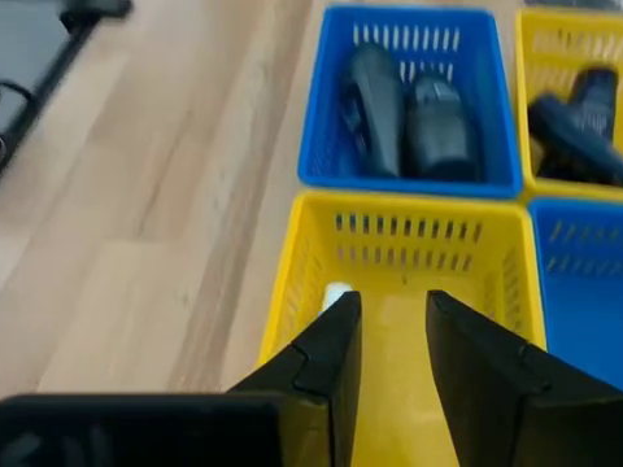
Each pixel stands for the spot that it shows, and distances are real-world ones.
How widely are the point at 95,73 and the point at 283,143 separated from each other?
0.175 m

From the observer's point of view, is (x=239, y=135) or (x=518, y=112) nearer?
(x=518, y=112)

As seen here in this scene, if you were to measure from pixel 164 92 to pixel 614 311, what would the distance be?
0.341 meters

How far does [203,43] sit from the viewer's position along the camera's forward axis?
364 millimetres

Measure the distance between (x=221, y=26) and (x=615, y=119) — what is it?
12.86 inches

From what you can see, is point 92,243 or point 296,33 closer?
point 92,243

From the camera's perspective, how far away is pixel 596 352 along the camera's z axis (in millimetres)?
208

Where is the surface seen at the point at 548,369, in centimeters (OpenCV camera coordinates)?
(3.6, 2.1, 6.1)

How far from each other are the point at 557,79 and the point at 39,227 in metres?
0.366

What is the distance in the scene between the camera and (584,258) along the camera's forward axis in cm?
21.4

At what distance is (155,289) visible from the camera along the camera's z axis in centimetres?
25.1

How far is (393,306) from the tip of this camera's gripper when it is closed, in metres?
0.128

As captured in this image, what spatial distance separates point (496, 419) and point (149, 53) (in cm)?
38.4

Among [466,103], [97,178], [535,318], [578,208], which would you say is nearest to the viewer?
[535,318]

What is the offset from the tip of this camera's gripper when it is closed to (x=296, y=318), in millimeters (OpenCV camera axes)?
(-28, 21, 92)

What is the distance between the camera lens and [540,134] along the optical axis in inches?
9.71

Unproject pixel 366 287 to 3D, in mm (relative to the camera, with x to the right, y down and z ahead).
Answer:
(32, 31, 239)

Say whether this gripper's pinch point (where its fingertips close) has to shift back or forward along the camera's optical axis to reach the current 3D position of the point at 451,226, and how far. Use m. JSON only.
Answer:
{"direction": "forward", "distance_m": 0.098}

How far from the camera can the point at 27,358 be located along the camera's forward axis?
0.775 ft

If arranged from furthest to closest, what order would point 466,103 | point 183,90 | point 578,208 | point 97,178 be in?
1. point 183,90
2. point 97,178
3. point 466,103
4. point 578,208

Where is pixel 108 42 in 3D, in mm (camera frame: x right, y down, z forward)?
(-171, -163, 374)

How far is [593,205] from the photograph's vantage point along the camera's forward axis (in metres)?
0.188

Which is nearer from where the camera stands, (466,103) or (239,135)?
(466,103)

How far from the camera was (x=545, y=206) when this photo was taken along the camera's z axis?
0.193m

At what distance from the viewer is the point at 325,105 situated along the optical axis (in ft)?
0.833

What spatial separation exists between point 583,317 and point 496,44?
17.1cm

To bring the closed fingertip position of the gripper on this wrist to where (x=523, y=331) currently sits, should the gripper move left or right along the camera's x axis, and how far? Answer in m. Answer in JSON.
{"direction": "right", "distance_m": 0.069}
